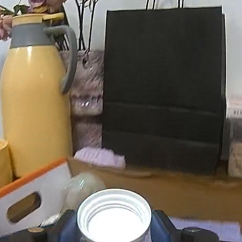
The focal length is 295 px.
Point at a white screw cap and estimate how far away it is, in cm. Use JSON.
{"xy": [114, 222], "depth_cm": 14.0}
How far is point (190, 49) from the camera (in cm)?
51.9
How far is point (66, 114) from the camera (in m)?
0.56
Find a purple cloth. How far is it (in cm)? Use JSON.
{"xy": [228, 232], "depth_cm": 25.3}
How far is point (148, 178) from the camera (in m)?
0.40
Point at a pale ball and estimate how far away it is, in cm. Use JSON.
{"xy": [84, 187], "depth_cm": 40.3}
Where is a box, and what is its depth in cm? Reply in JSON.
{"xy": [22, 193], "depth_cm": 36.4}
